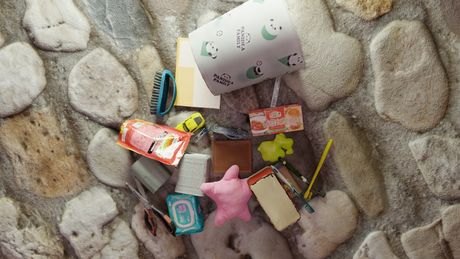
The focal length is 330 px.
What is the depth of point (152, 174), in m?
0.966
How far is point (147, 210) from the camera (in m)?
0.997
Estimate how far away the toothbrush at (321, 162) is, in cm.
96.8
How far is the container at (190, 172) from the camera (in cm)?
98.6
